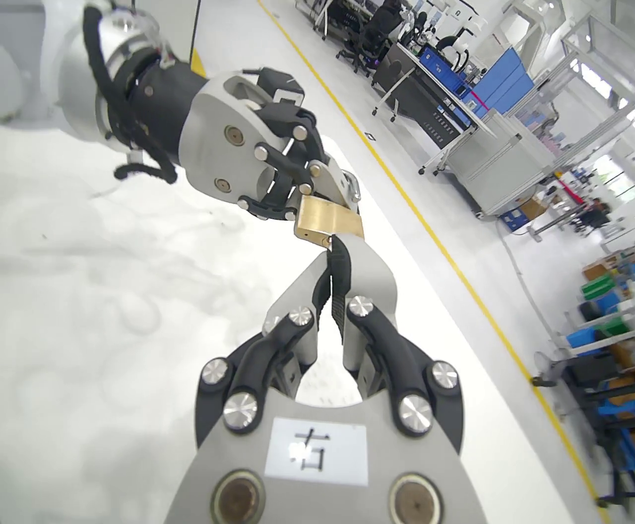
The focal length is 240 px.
Question: Looking at this photo, what's the depth of the shackle at [352, 187]?
Answer: 174 mm

Question: How far does the camera sit from the spot at pixel [237, 28]?
Answer: 2547 mm

Question: distance camera the padlock at [330, 221]
Answer: 148 mm

Question: Kindly provide the distance between the spot at pixel [119, 187] and the padlock at [330, 221].
Answer: 316 mm

Question: Along the viewing direction, how far away is the spot at pixel [512, 293]?
Answer: 2201 mm

Question: I want to know how far the spot at pixel [525, 453] is from the camera.
Answer: 355 mm

